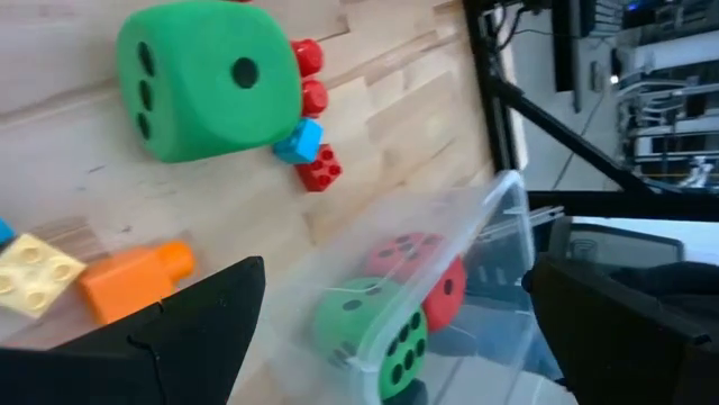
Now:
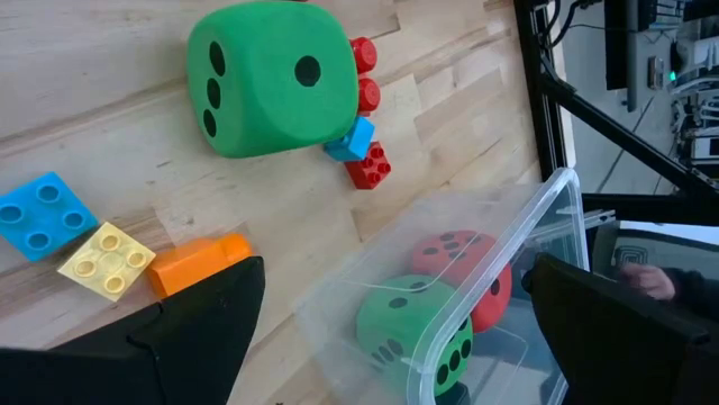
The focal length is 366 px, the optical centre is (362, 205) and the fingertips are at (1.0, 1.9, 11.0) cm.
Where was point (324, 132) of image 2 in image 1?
[265, 135]
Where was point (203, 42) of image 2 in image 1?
[131, 42]
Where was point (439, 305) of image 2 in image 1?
[385, 305]
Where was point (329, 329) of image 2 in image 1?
[281, 333]
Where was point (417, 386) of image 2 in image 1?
[361, 384]
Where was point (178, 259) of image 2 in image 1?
[111, 270]
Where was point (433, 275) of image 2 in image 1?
[386, 276]
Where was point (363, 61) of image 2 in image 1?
[308, 63]
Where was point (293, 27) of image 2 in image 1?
[228, 28]
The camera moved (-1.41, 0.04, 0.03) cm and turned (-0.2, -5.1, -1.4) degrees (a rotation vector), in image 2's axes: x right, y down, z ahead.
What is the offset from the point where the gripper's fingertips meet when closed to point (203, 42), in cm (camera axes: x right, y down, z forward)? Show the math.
Match in image 1: (131, 42)
Lens distortion: small, but the parallax is too slight for a reliable depth
Estimated depth: about 19.5 cm
Right of the camera: about -8.6 cm
Down from the camera: about -8.8 cm
Offset = (right, down, depth) - fingertips = (-8.6, -8.8, 19.5) - (1.0, 1.9, 11.0) = (-9.6, -10.7, 8.5) cm
Between the fingers? no
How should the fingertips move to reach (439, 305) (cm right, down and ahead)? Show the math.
Match in image 1: (385, 305)
Lens distortion: small
With the camera's turn undone = (385, 305) rotated by (0.2, 5.1, 1.4) degrees = (415, 305)
Disparity in x = 415 - 439 = -24 px
Pixels from centre = 415 - 362 = 53 px
Depth = (focal length * move right - pixels from centre * move ahead) / disparity = (366 * (-1.41) - 53 * 0.03) / (-24) = (-516.06 - 1.59) / (-24) = -517.65 / (-24) = 21.6 cm
Right of the camera = (x - centre x) * depth / focal length = (439 - 362) * 21.6 / 366 = 4.5 cm
Down from the camera = (y - centre y) * depth / focal length = (305 - 205) * 21.6 / 366 = 5.9 cm
Offset = (right, down, depth) - fingertips = (4.5, 5.9, 21.6) - (1.0, 1.9, 11.0) = (3.5, 4.0, 10.6) cm
Between the fingers? no
